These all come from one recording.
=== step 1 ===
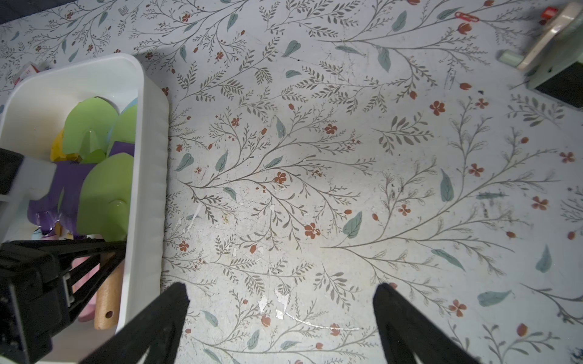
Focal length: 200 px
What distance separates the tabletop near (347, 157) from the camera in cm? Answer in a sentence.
The camera sees the tabletop near (347, 157) at a depth of 26.2 cm.

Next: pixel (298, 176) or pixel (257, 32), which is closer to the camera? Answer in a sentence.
Of the two, pixel (298, 176) and pixel (257, 32), the one nearest the camera is pixel (298, 176).

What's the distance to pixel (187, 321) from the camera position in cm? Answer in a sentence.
From the look of it, pixel (187, 321) is 26.8 cm from the camera.

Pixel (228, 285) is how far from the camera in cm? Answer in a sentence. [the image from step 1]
The picture puts pixel (228, 285) at a depth of 26.5 cm.

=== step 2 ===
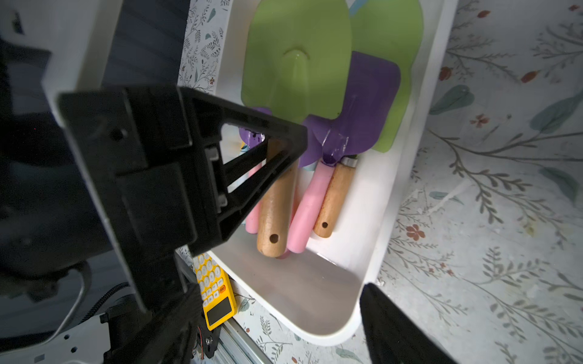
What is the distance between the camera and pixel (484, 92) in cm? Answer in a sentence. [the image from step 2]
Pixel (484, 92) lies at roughly 16.7 cm from the camera.

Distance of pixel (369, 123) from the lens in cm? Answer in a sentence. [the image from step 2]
The camera is separated from pixel (369, 123) by 18.6 cm.

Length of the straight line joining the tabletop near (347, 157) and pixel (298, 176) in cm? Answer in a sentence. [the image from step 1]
The real-world distance between the tabletop near (347, 157) and pixel (298, 176) is approximately 6.7 cm.

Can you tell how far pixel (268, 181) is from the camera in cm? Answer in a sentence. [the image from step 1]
Pixel (268, 181) sits 27.7 cm from the camera.

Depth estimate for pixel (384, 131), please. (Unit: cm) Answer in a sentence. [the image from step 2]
The distance between the lens and pixel (384, 131) is 20.6 cm.

